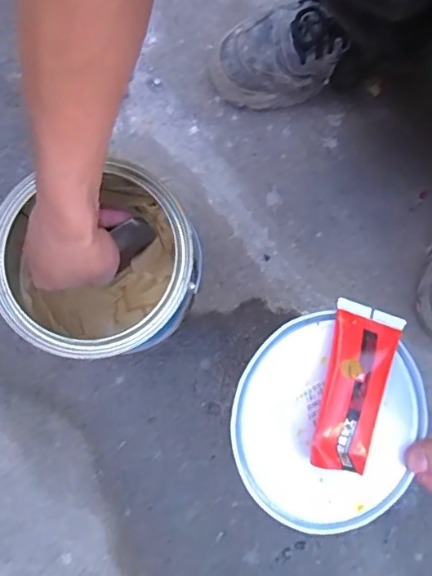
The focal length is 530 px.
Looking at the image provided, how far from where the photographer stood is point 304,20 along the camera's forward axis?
1.741 feet

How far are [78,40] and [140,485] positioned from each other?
42.5 centimetres

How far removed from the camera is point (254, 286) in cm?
57.1

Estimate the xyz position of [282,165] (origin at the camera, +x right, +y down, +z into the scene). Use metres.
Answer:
(0.074, -0.139, 0.588)

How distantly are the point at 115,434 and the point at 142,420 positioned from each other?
0.097 ft

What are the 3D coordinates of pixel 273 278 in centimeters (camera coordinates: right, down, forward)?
(6.2, -1.3, 57.3)

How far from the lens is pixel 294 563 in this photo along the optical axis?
54.6 centimetres

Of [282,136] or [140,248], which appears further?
[282,136]

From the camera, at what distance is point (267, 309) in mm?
567

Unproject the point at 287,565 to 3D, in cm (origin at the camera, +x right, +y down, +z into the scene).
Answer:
(6.9, 26.6, 54.6)

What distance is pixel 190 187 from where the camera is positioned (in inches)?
22.87

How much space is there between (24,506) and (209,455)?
18.4 centimetres

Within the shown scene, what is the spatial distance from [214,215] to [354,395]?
0.270 meters

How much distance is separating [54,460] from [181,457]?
0.126m

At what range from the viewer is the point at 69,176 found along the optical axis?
330mm

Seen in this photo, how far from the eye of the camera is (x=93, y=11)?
26.1cm

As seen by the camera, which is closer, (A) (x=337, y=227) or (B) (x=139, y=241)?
(B) (x=139, y=241)

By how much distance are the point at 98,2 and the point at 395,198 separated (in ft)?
1.380

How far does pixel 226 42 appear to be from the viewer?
54.7cm

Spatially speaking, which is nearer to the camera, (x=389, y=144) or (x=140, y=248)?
(x=140, y=248)

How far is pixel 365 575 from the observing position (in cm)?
54.9
